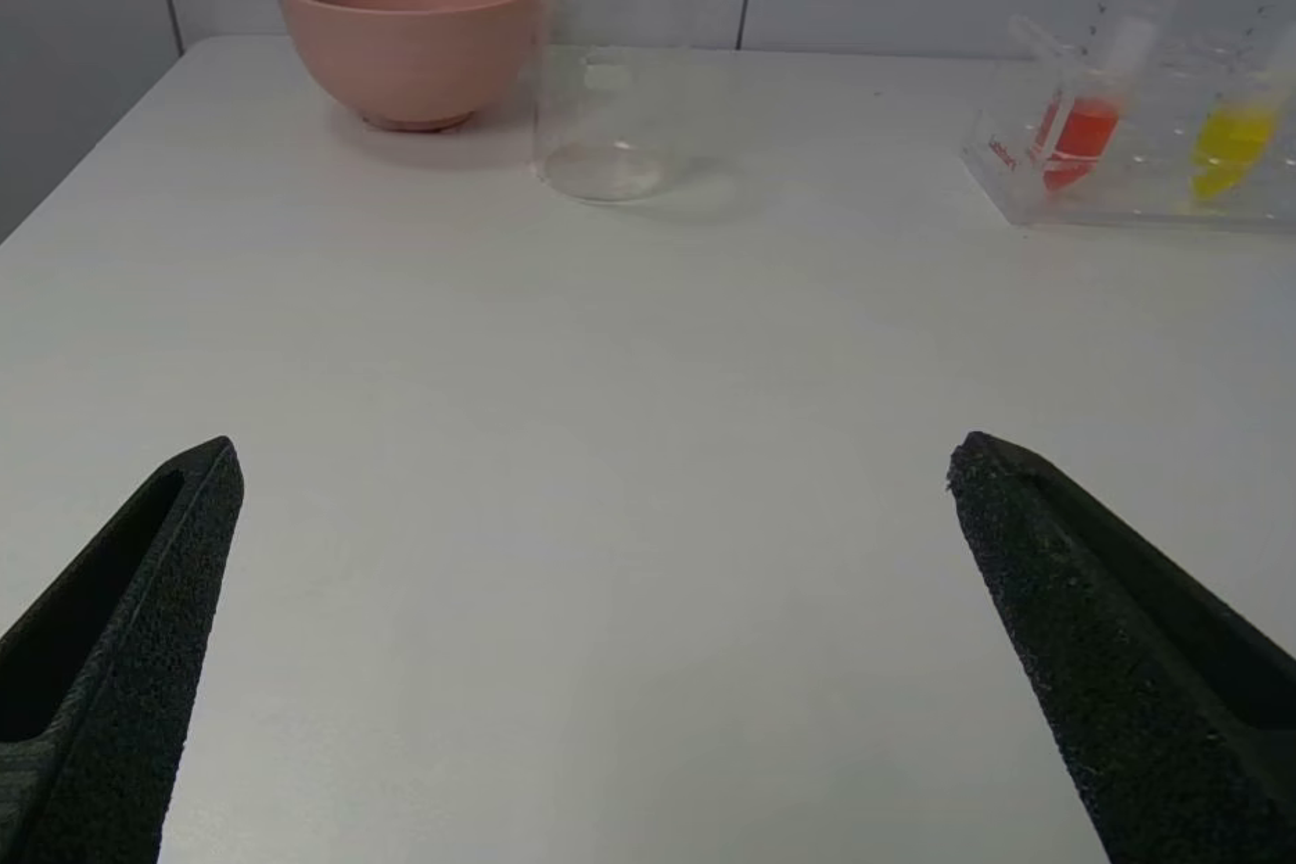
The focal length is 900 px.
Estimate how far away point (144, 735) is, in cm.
8.7
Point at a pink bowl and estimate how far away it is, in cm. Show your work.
Location: (419, 60)
Edges: (305, 65), (521, 65)
Apparent size = 521 - 305 = 216 px
Actual size ~ 11.7 cm
Distance = focal length * actual size / apparent size = 900 * 11.7 / 216 = 48.8 cm
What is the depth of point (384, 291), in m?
0.394
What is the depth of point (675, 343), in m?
0.369
